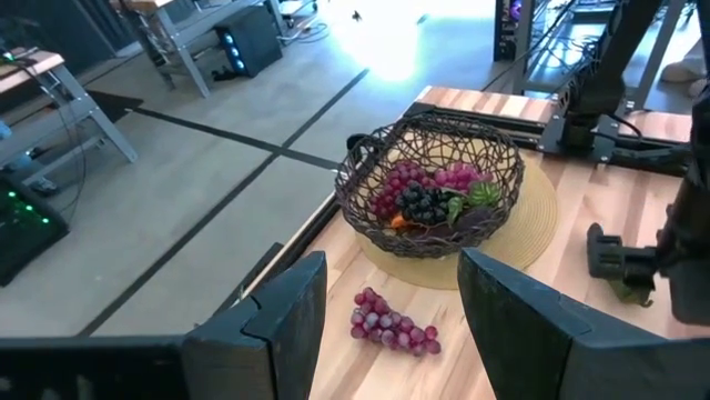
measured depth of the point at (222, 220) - 81.3in.
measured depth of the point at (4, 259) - 81.2in.
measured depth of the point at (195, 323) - 63.6in.
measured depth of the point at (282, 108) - 112.4in.
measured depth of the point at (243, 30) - 126.1in.
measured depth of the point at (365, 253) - 25.2in.
